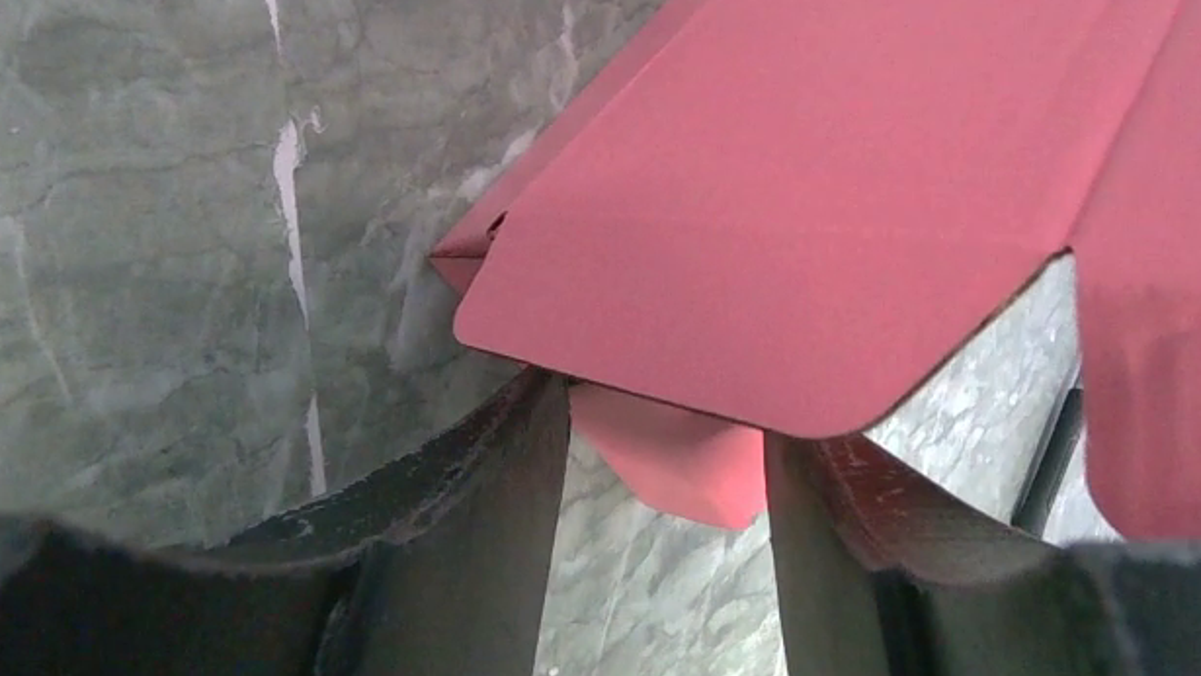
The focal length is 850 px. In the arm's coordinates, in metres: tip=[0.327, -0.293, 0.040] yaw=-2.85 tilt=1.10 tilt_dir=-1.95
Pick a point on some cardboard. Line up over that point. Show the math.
Cardboard: pixel (905, 112)
Spot straight below the gripper: (565, 353)
Gap right in the image ≈ -0.008 m (measured in the arm's xy plane; from this camera angle, the point appears right of the landing spot)
Gap up in the image ≈ 0.043 m
Image right, in the arm's axes = (cos(yaw), sin(yaw)) = (cos(-2.85), sin(-2.85)) = (-0.958, -0.287)
Image up, in the arm's axes = (-sin(yaw), cos(yaw)) = (0.287, -0.958)
Move = gap right × image right + gap up × image up = -0.008 × (-0.958, -0.287) + 0.043 × (0.287, -0.958) = (0.020, -0.039) m
New position = tip + move = (0.327, -0.293) + (0.020, -0.039) = (0.347, -0.332) m
Distance to move = √(0.020² + (-0.039)²) = 0.044 m
Lined up before the move (within 0.02 m)? 0.044 ≥ 0.02, so no
